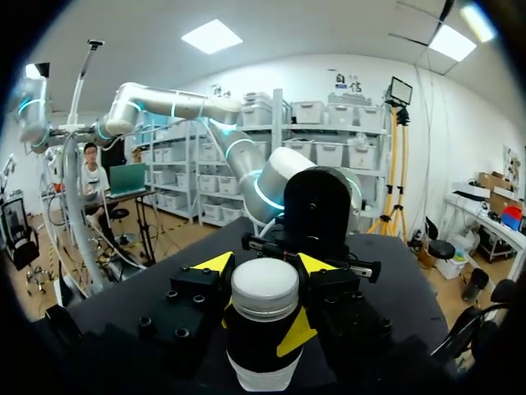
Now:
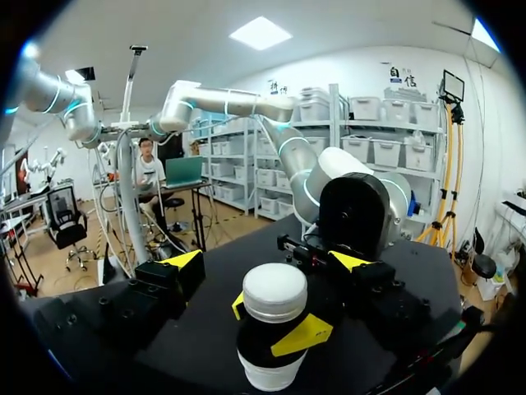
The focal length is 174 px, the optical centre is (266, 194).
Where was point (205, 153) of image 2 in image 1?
[147, 160]
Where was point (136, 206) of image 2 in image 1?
[83, 218]
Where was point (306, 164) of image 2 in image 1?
[254, 165]
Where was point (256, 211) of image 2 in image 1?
[201, 219]
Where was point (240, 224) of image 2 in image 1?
[186, 232]
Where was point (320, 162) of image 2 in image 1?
[272, 162]
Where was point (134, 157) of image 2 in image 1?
[79, 164]
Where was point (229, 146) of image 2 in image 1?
[171, 153]
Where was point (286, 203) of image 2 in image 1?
[230, 208]
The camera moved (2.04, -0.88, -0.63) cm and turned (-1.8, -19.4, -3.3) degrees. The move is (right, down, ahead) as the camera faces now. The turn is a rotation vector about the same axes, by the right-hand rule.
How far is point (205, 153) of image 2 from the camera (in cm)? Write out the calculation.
Same point in image 1: (147, 160)
Lens distortion: too large to triangulate
Depth by eye ≈ 337.5 cm
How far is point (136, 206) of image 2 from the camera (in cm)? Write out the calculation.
Same point in image 1: (83, 218)
Lens distortion: too large to triangulate
Depth by eye ≈ 89.3 cm
